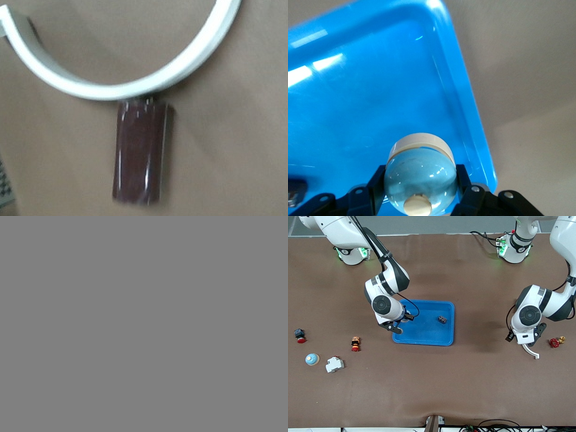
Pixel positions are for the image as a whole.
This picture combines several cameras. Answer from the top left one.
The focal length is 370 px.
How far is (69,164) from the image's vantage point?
0.852 ft

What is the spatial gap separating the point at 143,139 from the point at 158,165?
0.71 inches

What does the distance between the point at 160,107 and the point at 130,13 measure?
65 millimetres

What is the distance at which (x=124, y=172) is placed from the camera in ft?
0.730

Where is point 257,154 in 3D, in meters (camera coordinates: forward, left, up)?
(0.211, -0.067, -0.027)

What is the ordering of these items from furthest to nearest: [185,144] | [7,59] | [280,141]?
[7,59] → [185,144] → [280,141]

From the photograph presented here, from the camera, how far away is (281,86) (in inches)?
8.03

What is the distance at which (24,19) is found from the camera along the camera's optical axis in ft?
0.853

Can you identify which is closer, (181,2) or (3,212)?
(181,2)

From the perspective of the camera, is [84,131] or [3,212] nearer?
[84,131]

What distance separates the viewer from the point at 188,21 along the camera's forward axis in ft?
0.729

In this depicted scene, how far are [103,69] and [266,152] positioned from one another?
117 mm

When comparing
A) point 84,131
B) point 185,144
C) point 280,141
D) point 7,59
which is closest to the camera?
point 280,141

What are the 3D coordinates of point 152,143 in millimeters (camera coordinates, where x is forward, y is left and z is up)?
(218, -5, -21)

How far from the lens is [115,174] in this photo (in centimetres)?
22.5

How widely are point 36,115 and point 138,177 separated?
0.094m

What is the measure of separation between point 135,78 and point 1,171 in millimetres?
127

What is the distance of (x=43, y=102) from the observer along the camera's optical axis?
0.265 meters

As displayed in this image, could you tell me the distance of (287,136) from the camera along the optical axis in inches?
8.04

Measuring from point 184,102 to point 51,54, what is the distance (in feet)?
0.331

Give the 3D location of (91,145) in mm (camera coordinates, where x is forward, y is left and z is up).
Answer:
(252, 35, -26)

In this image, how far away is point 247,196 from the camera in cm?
21.4

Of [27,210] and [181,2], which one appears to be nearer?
[181,2]
